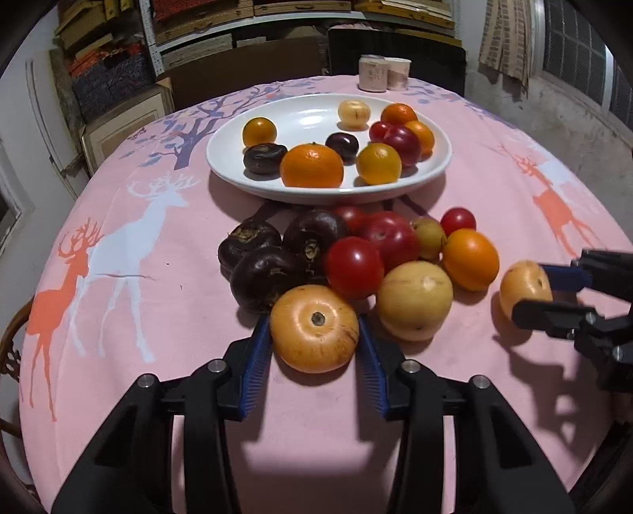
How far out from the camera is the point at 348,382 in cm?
11.1

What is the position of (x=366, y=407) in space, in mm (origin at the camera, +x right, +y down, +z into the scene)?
(26, 72, 102)

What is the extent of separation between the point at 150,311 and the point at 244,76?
1335 mm

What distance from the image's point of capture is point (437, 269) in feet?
0.342

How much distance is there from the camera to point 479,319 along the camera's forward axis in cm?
12.3

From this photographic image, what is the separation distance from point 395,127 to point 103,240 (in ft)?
1.020

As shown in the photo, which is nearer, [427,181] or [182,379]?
[182,379]

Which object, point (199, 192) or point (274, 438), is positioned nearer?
point (274, 438)

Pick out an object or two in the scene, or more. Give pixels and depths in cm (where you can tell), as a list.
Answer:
- tablecloth (166, 328): 13.1 cm
- plate (222, 158)

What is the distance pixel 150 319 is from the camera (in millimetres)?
134

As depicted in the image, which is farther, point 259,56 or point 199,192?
point 259,56

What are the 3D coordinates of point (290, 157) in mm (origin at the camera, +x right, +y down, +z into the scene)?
(-16, -73, 161)

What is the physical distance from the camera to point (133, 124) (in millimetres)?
885

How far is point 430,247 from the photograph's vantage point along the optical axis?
0.138 meters

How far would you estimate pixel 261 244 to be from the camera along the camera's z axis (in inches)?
5.73

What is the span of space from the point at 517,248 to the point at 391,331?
14.7 centimetres

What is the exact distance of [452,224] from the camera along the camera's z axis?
146 mm

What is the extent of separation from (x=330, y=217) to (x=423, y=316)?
0.075 meters
